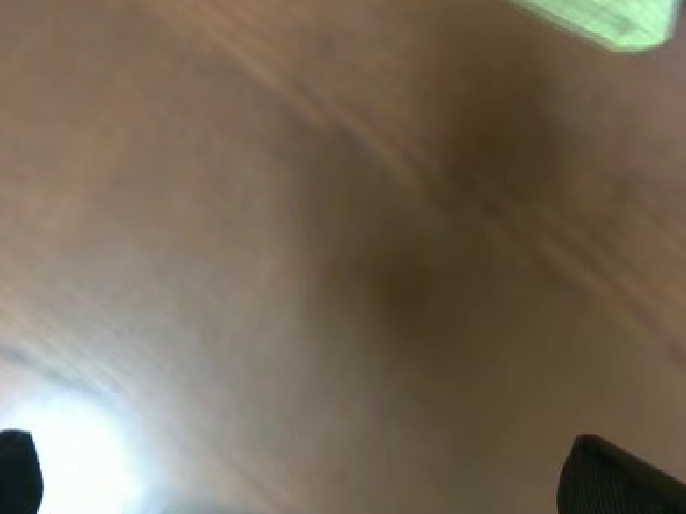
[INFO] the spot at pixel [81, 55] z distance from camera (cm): 29
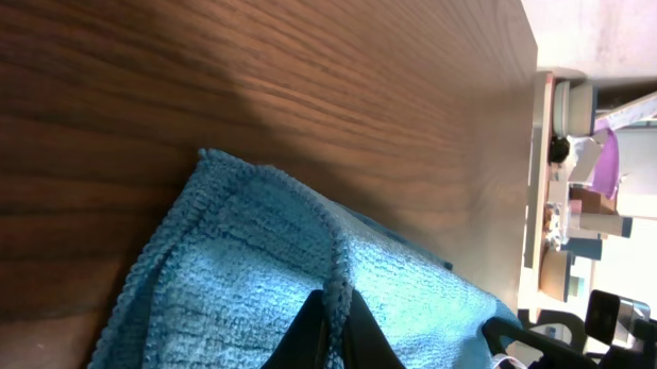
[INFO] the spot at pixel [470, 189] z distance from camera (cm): 40
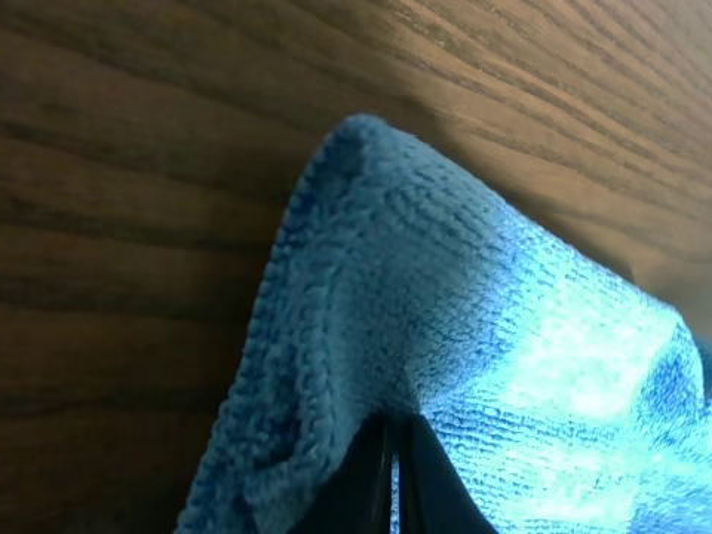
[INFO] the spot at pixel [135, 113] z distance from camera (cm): 7
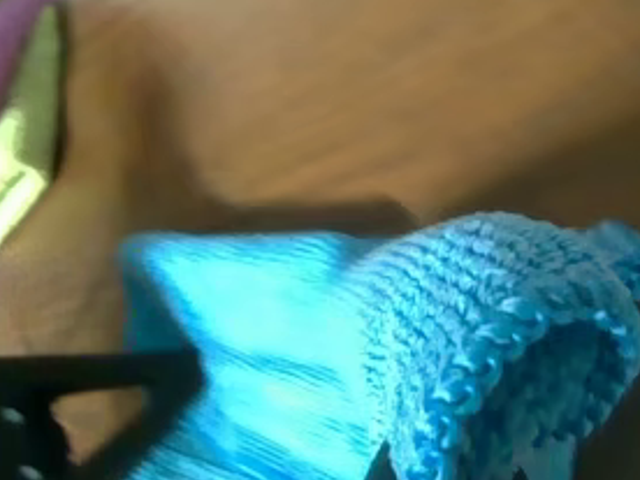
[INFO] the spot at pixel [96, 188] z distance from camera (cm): 41
